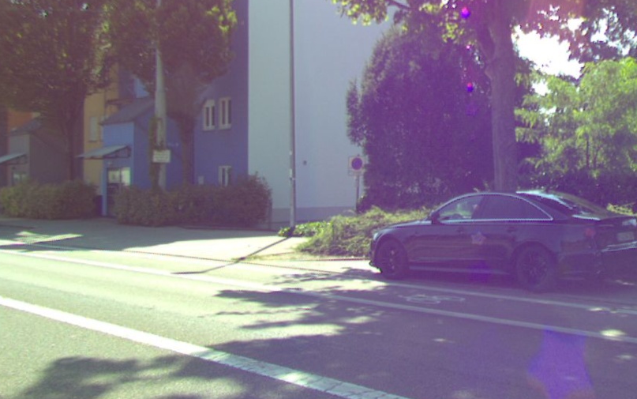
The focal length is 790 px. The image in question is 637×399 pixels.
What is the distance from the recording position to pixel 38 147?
42619 mm

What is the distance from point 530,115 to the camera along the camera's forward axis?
1922 cm

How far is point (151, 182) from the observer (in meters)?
33.9

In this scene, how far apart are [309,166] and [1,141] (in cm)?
2668

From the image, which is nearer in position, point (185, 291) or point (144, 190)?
point (185, 291)

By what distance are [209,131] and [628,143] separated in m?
20.7

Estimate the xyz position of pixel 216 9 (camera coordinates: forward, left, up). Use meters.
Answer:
(29.01, 3.52, 6.61)

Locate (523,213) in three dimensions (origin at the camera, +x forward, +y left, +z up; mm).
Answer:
(12539, -3354, -232)

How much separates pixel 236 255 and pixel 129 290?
7002 mm

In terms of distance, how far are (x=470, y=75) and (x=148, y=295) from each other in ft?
40.8

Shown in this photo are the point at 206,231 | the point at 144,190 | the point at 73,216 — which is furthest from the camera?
the point at 73,216

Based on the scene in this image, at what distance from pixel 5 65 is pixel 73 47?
8.81 feet

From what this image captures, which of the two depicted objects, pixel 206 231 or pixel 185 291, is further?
pixel 206 231

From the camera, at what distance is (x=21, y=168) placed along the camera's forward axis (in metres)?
43.3

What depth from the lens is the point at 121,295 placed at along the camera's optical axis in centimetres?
1138

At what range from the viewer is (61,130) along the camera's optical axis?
39.0 m

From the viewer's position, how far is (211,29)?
2839 centimetres

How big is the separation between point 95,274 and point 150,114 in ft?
64.9

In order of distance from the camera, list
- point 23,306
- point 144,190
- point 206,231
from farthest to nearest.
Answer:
point 144,190
point 206,231
point 23,306

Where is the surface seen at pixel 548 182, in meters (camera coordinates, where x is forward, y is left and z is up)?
(18.58, -5.60, 0.37)

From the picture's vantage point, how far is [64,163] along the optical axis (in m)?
43.1

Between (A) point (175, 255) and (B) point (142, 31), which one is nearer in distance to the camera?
(A) point (175, 255)

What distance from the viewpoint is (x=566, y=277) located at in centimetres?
1057
